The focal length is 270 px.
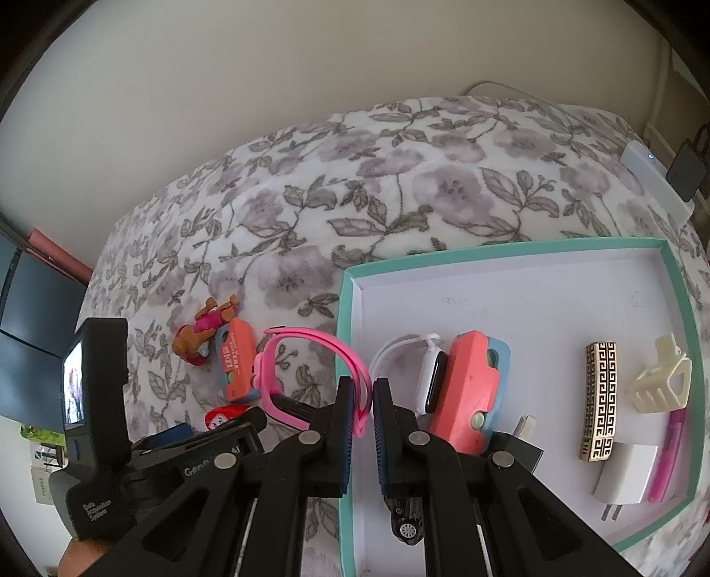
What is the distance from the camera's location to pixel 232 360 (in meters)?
0.210

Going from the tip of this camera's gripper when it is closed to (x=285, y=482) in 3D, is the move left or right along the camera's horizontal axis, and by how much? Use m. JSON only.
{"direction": "left", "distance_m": 0.019}

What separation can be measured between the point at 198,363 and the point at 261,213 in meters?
0.182

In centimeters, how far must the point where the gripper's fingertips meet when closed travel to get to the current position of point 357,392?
0.3

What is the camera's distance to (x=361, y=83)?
12.19 inches

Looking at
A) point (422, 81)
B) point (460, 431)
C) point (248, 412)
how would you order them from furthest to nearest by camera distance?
point (422, 81) > point (248, 412) > point (460, 431)

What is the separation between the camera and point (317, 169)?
0.961 ft

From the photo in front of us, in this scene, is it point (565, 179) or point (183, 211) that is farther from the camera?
point (183, 211)

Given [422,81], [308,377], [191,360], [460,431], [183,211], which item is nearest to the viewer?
[460,431]

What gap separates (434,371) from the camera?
14.6cm

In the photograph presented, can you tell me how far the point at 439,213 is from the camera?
0.222 meters

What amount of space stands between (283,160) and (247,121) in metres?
0.172

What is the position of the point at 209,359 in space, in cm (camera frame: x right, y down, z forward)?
(-15.3, 4.7, 24.5)

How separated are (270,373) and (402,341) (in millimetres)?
80

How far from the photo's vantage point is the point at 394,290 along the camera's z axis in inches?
8.17

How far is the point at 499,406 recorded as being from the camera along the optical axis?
0.156 metres

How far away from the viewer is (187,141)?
398mm

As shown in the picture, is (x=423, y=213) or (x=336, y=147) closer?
(x=423, y=213)

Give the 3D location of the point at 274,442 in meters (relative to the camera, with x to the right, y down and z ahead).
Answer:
(-0.069, 0.104, 0.196)

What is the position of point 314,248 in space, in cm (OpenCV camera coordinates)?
(-4.0, -5.7, 23.3)

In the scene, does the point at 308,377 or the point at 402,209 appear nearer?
the point at 308,377

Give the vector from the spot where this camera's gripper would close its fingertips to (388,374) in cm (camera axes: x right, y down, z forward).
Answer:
(1.9, 0.7, 5.7)

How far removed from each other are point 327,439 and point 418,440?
0.028m

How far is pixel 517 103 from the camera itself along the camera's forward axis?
0.250 m

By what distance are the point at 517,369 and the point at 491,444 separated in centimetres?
5.9

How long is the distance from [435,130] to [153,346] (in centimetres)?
44.8

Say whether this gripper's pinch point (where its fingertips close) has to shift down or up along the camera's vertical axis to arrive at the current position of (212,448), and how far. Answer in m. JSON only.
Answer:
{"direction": "down", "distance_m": 0.035}
